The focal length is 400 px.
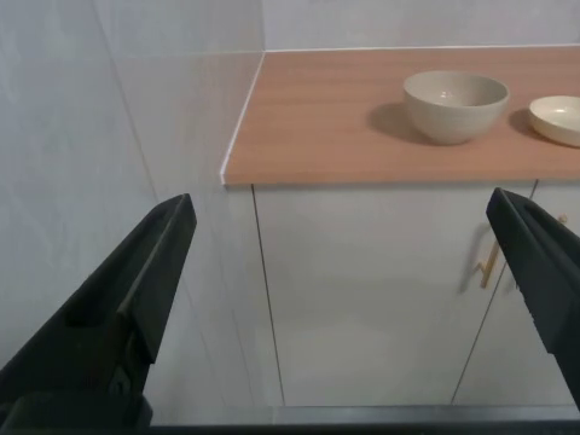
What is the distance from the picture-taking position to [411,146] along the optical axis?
19.46 inches

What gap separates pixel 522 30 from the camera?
2.822 ft

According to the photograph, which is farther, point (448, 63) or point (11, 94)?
point (448, 63)

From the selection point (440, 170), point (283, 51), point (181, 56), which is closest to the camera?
point (181, 56)

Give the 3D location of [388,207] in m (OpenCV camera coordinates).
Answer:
(0.129, -0.014, 0.502)

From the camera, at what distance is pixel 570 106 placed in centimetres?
55.8

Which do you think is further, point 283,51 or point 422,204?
point 283,51

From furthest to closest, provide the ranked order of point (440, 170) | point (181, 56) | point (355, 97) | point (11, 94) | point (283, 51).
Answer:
point (283, 51), point (355, 97), point (440, 170), point (181, 56), point (11, 94)

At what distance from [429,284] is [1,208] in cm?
55.8

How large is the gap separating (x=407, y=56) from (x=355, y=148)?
0.48 metres

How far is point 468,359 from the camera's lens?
72.6cm

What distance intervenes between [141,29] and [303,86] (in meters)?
0.47

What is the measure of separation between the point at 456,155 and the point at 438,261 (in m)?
0.17

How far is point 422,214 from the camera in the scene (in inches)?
20.05

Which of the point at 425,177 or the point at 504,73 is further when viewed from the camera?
the point at 504,73

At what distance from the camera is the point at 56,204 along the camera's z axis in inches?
6.95

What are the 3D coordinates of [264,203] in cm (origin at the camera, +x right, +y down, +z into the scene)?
(-3.1, -1.8, 50.5)

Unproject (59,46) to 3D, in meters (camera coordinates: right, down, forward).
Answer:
(-0.099, -0.074, 0.176)

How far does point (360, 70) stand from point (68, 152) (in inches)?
26.96

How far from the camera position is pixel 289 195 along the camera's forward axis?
49.4cm

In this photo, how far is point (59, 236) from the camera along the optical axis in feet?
0.59

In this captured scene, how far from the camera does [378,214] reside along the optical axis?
511 mm

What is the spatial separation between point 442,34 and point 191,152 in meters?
0.78
